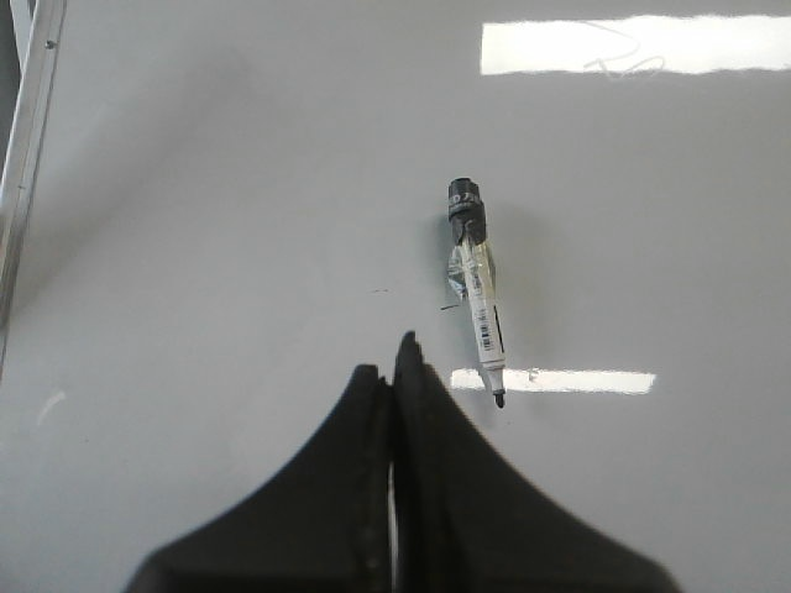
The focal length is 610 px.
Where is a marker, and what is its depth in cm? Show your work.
Location: (465, 206)
Endpoints: (461, 178), (497, 404)
Apparent span = √((497 − 461)² + (404 − 178)²) = 229 px
Real span ≈ 13.4 cm
Distance from the camera = focal length × real span / apparent span = 610 × 13.4 / 229 = 35.7 cm
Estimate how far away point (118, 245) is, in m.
0.38
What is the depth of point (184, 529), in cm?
34.7
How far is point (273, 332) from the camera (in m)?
0.37
